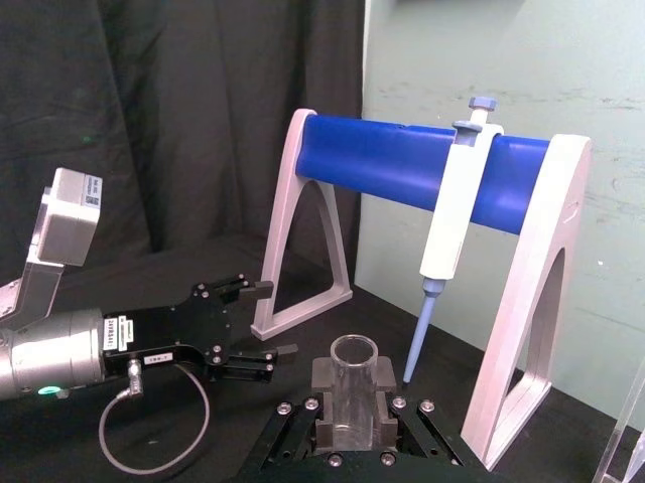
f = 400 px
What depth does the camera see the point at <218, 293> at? 36 centimeters
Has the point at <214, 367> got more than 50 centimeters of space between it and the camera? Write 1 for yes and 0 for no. 0
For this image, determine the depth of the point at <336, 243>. 55 centimeters
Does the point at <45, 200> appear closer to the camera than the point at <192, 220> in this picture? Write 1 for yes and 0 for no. 1
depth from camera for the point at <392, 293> 101 centimeters
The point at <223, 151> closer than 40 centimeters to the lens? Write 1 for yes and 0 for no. 0
